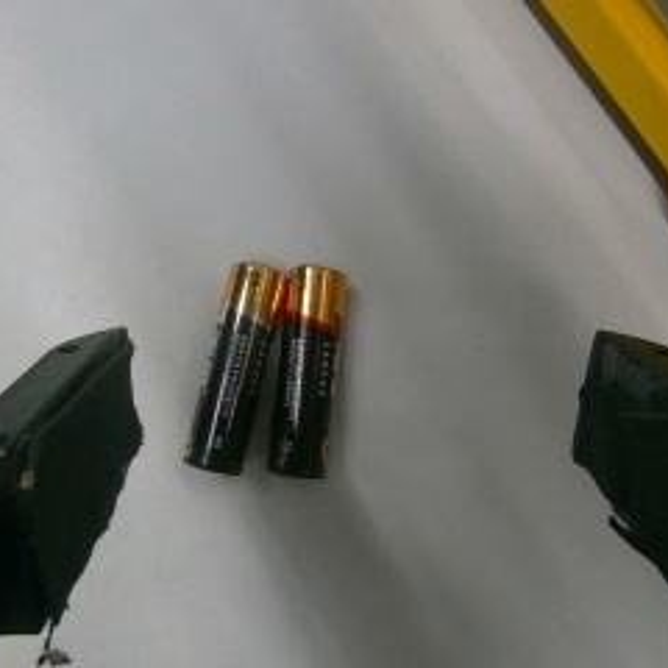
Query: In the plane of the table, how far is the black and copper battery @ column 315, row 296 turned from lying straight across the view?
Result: 83 deg
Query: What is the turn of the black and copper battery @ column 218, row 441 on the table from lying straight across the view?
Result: 78 deg
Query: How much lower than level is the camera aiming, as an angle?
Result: 79 deg
